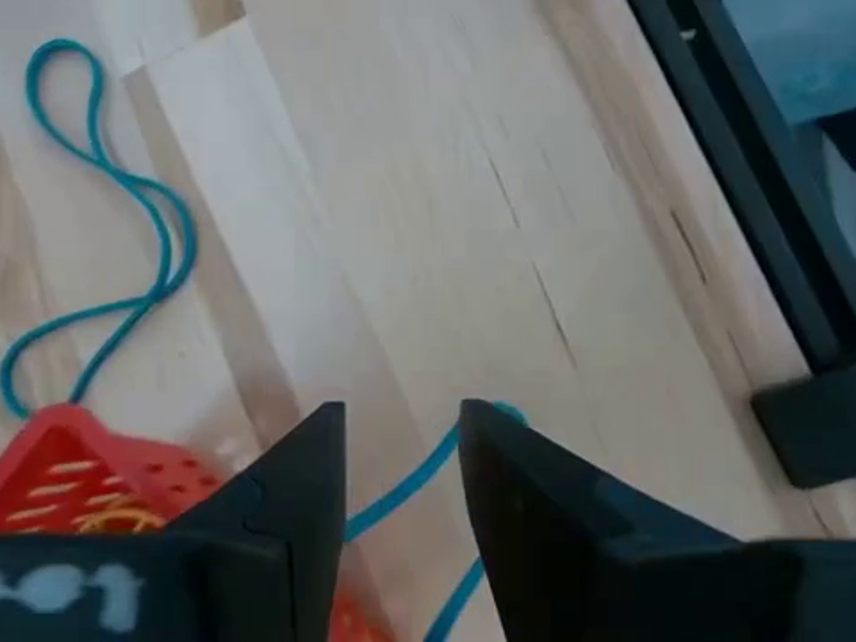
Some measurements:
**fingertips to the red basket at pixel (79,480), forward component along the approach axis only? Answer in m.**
0.011 m

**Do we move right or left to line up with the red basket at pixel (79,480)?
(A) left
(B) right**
A

